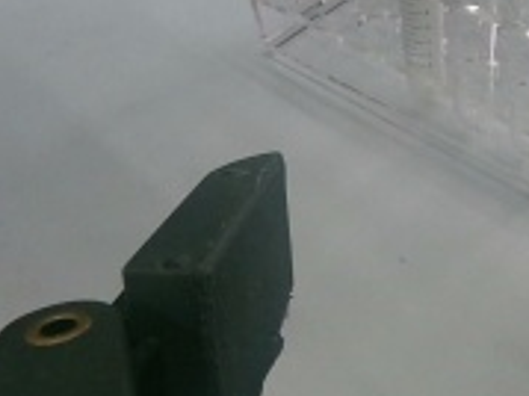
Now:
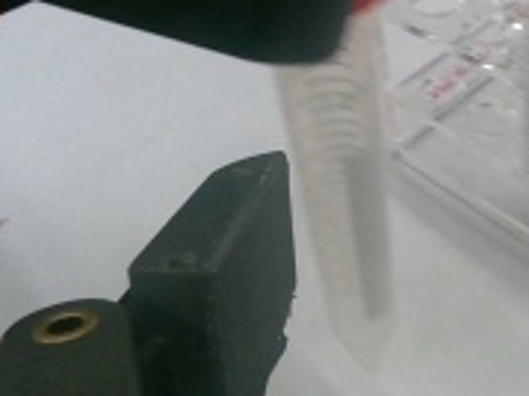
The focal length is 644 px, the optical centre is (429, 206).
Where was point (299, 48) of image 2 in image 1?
moved
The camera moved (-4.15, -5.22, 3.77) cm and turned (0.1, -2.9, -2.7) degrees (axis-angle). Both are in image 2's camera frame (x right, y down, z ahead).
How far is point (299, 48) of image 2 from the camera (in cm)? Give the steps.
Match in image 1: it moved, so can't triangulate
Depth ≈ 7.9 cm
